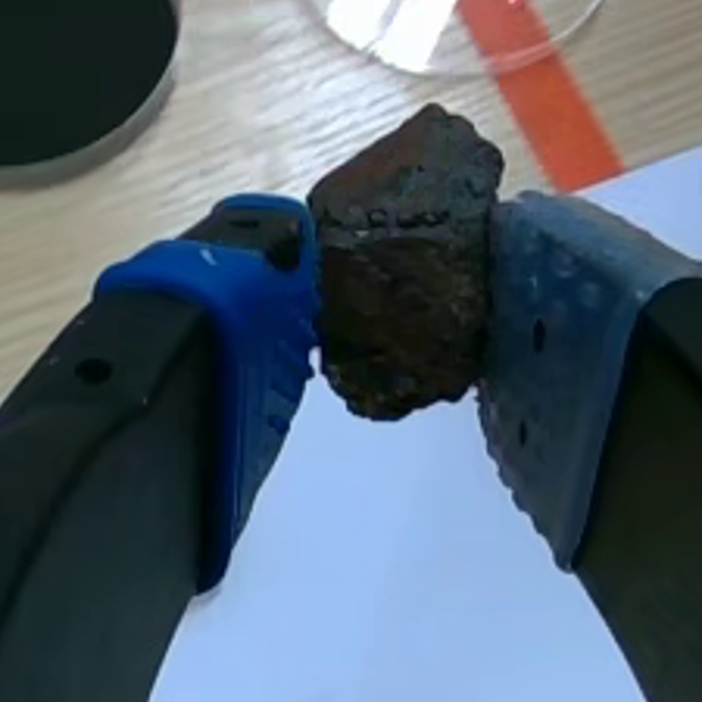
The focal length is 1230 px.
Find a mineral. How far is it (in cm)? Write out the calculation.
Location: (407, 251)
Opposite edges: (319, 263), (491, 263)
Size in pixels = 491 - 319 = 172 px
Physical size ≈ 2.0 cm
Depth = focal length × physical size / size in pixels = 1230 × 2.0 / 172 = 14.3 cm
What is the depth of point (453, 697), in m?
0.26
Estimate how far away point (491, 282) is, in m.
0.14
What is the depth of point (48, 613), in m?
0.08
